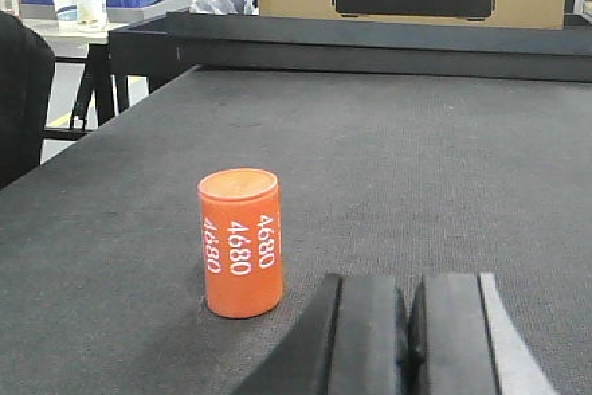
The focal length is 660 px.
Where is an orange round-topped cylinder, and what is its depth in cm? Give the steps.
Pixel: (240, 199)
Edge pixels: (236, 168), (247, 315)
Size in pixels = sqrt((247 - 236)^2 + (315 - 168)^2) = 147 px
True size ≈ 8.6 cm
Depth = focal length * true size / size in pixels = 660 * 8.6 / 147 = 38.6 cm
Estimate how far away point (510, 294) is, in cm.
42.4
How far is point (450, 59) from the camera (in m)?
0.962
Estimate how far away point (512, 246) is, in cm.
48.5
